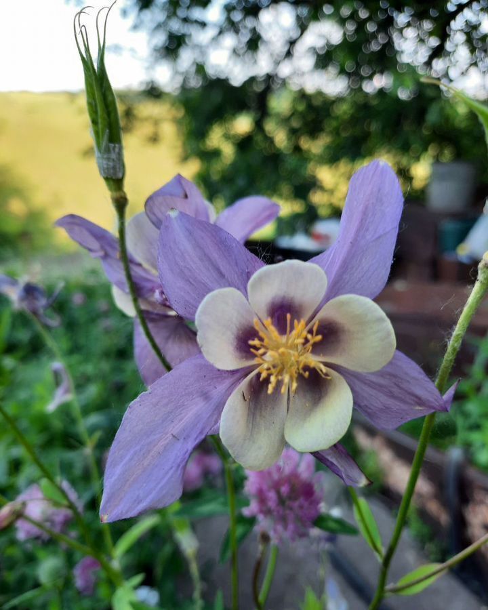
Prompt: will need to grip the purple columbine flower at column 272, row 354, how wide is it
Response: 8.1 centimetres

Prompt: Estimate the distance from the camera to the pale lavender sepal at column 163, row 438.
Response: 13.6 centimetres

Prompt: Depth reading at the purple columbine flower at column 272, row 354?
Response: 14.3 centimetres

